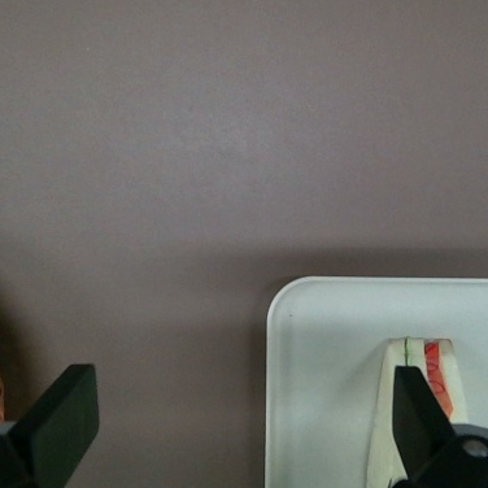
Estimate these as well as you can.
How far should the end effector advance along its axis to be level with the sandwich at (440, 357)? 7.5 inches
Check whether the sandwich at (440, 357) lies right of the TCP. Yes
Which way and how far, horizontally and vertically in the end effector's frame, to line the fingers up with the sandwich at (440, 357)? 5.0 inches right / 3.5 inches down
